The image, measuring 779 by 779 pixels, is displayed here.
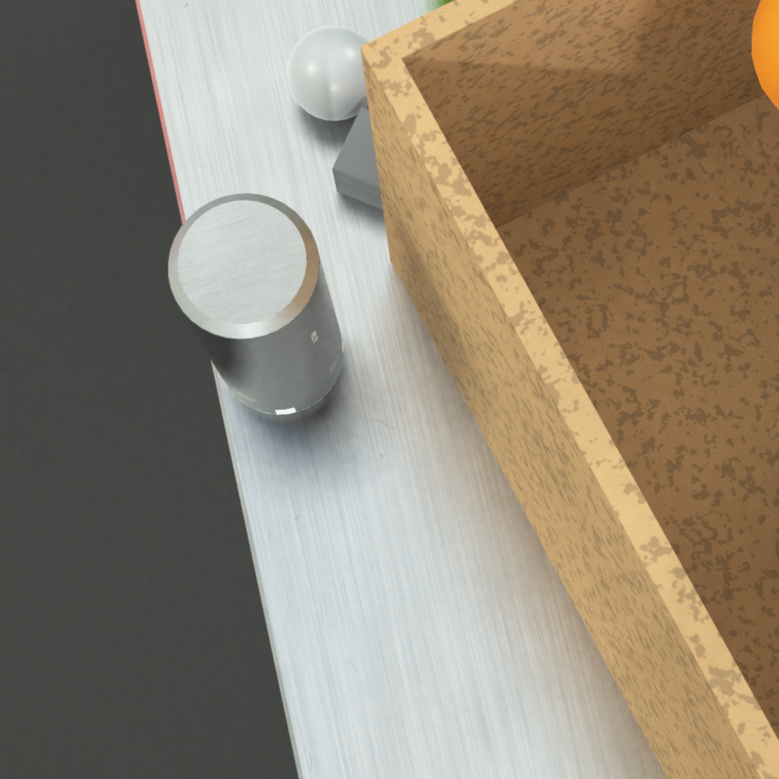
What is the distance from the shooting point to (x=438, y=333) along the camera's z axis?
700mm

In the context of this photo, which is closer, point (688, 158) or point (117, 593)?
point (688, 158)

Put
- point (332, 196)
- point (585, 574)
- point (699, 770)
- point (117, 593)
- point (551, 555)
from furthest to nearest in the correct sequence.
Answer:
point (117, 593), point (332, 196), point (551, 555), point (585, 574), point (699, 770)

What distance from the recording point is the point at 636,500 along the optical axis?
0.491 meters

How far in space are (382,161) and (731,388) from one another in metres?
0.199

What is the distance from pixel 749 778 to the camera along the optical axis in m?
0.492

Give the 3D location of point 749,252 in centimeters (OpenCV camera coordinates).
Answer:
(15.2, -5.8, 73.1)

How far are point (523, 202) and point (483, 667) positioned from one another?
0.630ft

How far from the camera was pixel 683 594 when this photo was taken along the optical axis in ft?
1.591

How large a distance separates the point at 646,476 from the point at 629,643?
12.7 cm

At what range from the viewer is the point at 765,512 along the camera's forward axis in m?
0.706

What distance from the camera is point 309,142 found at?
75.4 cm

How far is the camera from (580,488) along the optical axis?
53.3 cm

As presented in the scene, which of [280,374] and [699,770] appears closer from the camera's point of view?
[699,770]

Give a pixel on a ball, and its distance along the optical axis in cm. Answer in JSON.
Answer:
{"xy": [329, 73], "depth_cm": 71.9}

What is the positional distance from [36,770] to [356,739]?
0.798m

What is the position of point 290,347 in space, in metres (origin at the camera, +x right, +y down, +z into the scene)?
(-0.036, -0.015, 0.629)

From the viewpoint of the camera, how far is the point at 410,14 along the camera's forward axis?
0.765m
